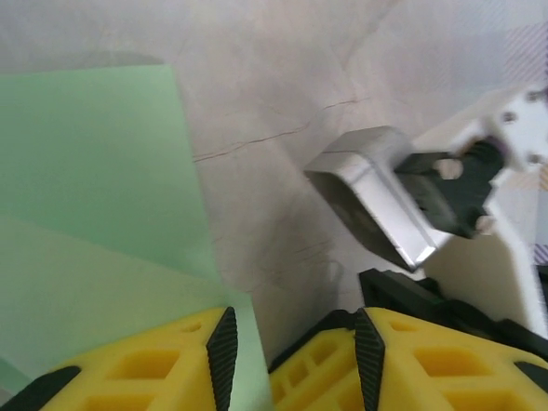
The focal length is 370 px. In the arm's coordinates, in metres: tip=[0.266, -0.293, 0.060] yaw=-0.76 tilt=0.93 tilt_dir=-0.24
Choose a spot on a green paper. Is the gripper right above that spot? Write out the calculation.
Green paper: pixel (98, 169)
Where the gripper would land: (208, 296)
Offset right in the picture ~ -0.032 m
Offset up in the picture ~ 0.040 m
Picture right, in the arm's axes = (cos(yaw), sin(yaw)) = (cos(-0.76), sin(-0.76)) = (0.725, -0.689)
Picture up, in the arm's axes = (-sin(yaw), cos(yaw)) = (0.689, 0.725)
Move = offset right * picture right + offset up * picture up = -0.032 * (0.725, -0.689) + 0.040 * (0.689, 0.725) = (0.004, 0.051) m
Target = tip + move = (0.266, -0.293) + (0.004, 0.051) = (0.270, -0.242) m
Distance to move = sqrt(0.004**2 + 0.051**2) = 0.051 m
Lined up (within 0.02 m)? 0.051 >= 0.02, so no
